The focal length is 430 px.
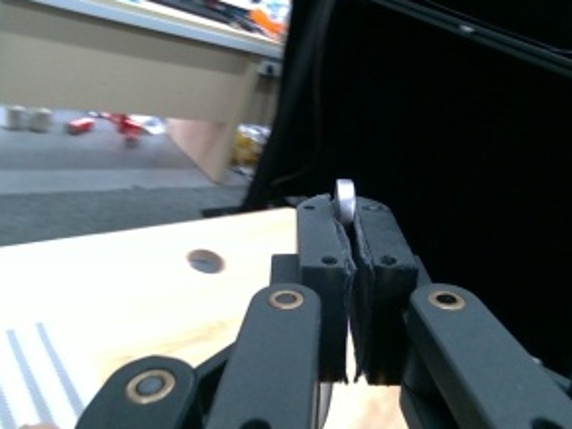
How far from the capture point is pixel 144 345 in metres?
0.419

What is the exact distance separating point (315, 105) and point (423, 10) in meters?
0.487

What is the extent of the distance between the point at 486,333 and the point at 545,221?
1.239 metres

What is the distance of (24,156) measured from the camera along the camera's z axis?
1.831m

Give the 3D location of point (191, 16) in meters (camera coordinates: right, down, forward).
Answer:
(-0.383, -0.806, 1.739)

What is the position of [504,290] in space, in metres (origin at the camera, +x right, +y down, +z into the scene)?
(0.628, 0.218, 1.202)

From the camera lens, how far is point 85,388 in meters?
0.364

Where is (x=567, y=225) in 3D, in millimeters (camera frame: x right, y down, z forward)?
(732, 28, 1076)

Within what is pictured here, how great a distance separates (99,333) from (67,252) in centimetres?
12.5

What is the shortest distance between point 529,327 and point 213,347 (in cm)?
105.9

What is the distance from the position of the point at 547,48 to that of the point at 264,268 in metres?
0.969

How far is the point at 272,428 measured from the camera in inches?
1.89

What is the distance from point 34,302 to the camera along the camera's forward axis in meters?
0.420

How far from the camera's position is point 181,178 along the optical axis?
213.6cm

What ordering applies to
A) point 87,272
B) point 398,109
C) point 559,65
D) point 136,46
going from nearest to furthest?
point 87,272, point 559,65, point 398,109, point 136,46

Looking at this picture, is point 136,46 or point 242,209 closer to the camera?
point 136,46

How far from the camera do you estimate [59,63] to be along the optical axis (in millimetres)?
1465

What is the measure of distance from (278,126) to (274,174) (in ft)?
0.637

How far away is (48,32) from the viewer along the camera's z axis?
1.385 m

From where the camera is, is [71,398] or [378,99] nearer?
[71,398]

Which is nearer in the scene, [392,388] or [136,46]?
[392,388]

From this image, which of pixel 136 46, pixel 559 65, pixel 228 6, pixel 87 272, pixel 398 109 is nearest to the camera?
pixel 87 272

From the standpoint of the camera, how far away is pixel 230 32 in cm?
179.0
